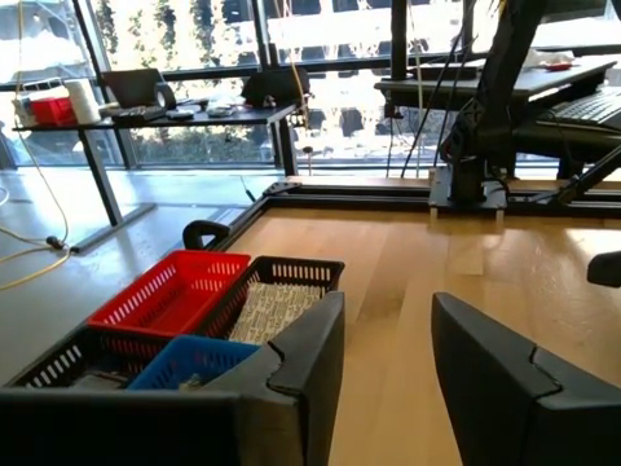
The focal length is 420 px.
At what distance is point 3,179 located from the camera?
163.95 inches

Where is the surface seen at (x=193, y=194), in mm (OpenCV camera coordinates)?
(-910, -300, 3389)

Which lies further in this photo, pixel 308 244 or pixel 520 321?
pixel 308 244

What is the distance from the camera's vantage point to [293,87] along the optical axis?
217.1cm

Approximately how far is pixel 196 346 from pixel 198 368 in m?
0.021

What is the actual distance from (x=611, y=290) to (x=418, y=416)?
297 mm

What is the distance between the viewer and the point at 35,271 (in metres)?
2.534

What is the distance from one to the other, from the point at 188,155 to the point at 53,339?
208.7cm

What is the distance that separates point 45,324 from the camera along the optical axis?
2033 mm

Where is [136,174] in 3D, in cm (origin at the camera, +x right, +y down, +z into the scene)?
(-159.5, -54.3, 401.9)

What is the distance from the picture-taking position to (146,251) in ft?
8.509

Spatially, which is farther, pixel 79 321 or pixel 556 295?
pixel 79 321

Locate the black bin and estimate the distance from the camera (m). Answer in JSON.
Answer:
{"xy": [274, 304], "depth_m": 0.465}

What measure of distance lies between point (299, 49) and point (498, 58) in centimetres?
273.0

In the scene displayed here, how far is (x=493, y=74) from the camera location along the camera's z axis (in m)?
0.553

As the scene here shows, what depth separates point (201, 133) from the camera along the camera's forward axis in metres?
3.554

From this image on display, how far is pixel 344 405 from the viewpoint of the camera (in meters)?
0.366

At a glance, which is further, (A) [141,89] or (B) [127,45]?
(B) [127,45]
